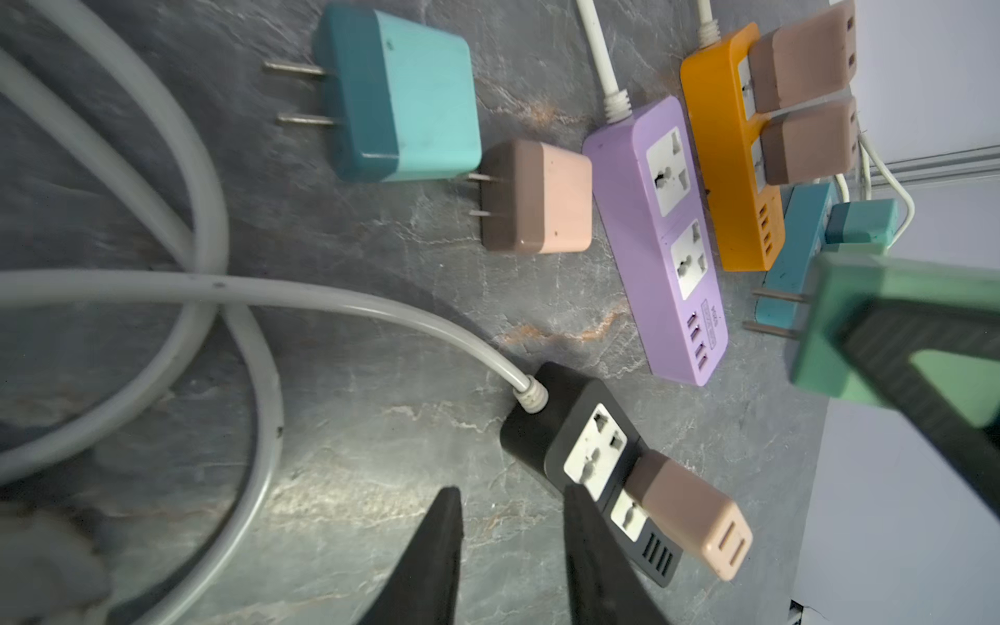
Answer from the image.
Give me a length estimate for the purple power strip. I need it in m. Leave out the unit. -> 0.154
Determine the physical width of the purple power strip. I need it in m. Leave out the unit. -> 0.057
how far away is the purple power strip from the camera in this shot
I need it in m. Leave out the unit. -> 0.204
